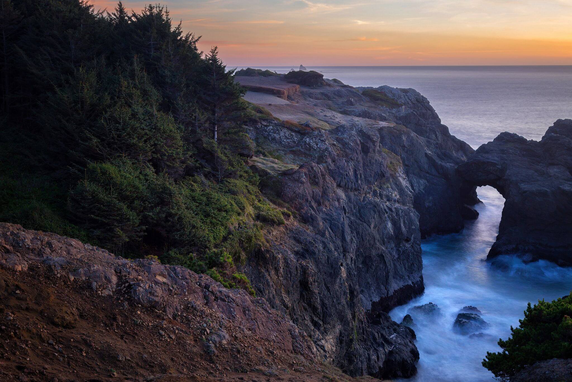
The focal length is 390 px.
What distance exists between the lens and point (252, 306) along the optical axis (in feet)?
45.5

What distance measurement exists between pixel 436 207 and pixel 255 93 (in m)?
26.0

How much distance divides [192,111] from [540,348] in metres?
21.3

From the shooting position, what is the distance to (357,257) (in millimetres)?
30141

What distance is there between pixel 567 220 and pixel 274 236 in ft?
113

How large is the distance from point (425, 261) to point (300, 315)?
2642 cm

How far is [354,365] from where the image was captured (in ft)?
70.5

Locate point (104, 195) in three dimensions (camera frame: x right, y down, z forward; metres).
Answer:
(-6.76, 0.16, 14.34)

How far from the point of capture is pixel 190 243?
16375 mm

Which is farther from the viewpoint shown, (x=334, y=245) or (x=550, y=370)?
(x=334, y=245)

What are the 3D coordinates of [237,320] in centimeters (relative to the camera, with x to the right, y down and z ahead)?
(-159, 426, 1271)

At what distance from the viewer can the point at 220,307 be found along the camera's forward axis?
12562 millimetres

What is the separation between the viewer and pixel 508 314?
32406 mm

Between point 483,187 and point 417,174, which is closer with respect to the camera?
point 417,174

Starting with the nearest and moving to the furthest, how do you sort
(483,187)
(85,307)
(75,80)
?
(85,307) < (75,80) < (483,187)

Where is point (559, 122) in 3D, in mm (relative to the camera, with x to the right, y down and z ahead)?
(32529, -8195, 45844)

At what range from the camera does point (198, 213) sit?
18.3 m

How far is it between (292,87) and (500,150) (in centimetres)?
2659

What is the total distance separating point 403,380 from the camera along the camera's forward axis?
24.5m

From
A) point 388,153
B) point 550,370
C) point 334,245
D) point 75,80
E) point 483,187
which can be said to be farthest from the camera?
point 483,187

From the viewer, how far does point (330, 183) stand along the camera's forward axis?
29.1 meters

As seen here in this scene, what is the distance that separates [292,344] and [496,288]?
30.3 metres

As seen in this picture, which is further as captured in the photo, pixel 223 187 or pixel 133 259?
pixel 223 187
